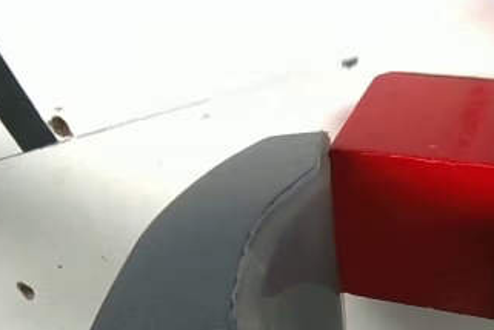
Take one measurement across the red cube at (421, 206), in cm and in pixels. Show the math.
Actual span ≈ 5.6 cm
Edges: (405, 304), (444, 76)
Span in pixels = √((444 − 405)² + (304 − 76)²) = 231 px
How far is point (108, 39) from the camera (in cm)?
18.1
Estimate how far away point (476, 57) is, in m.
0.15
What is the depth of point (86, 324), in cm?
27.2
